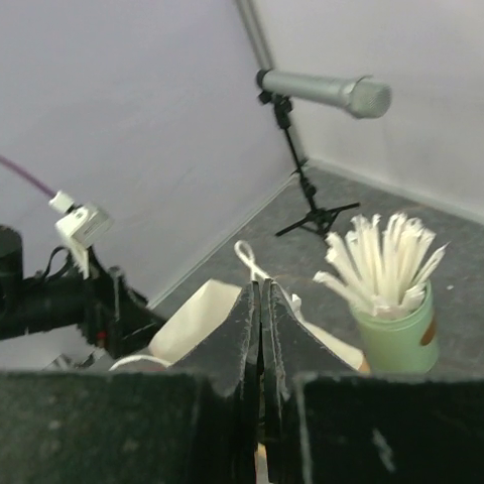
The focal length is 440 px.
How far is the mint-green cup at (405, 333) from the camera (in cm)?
59.3
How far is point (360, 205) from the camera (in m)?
0.922
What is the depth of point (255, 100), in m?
0.993
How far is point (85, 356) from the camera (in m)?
0.924
